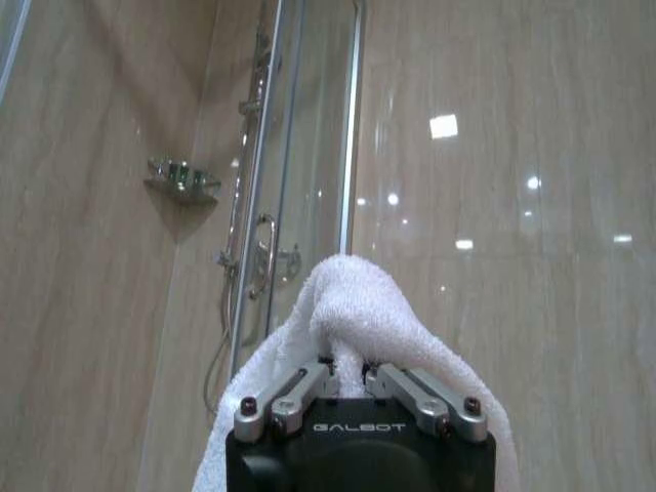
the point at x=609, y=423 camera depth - 0.796 meters
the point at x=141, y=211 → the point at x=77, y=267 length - 0.299 meters
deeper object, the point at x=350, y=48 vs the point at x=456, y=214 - The point at x=350, y=48
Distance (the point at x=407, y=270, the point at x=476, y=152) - 0.358 meters
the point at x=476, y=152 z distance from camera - 1.068 meters
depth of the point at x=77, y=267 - 1.209 meters
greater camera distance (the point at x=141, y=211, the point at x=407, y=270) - The point at x=141, y=211
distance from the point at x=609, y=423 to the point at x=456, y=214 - 0.548 meters
